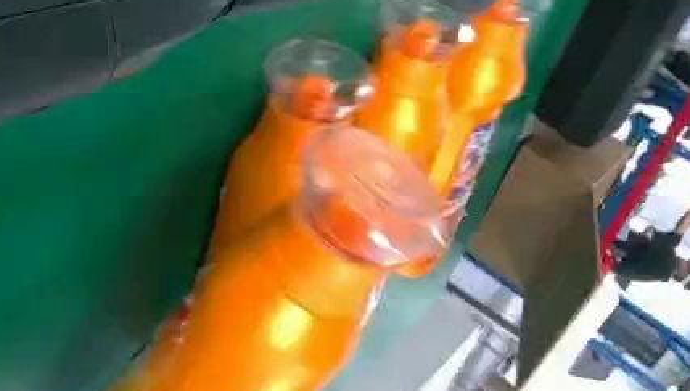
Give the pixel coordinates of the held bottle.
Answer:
(288,308)

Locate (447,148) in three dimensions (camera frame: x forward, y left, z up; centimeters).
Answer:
(58.6, -8.6, 4.0)

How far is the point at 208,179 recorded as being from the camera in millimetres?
409

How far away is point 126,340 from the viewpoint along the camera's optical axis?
42.2cm

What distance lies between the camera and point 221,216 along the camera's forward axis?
41.0cm

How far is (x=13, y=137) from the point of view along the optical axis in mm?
281

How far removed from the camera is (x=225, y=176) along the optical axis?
1.376 ft

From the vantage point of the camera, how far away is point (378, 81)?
46.8 centimetres

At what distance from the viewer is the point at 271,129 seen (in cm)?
39.2

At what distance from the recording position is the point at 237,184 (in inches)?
15.74
